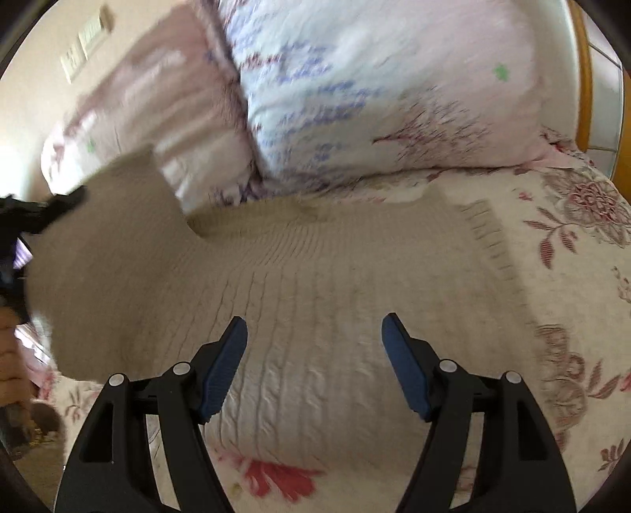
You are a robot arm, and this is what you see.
Pick the farther one: the spot at (408,87) or the spot at (198,114).
=> The spot at (198,114).
Distance of the spot at (427,96) from camera < 4.6 inches? (Y/N)
=> N.
How far back from the lens is the spot at (457,193)?
=> 9 inches.
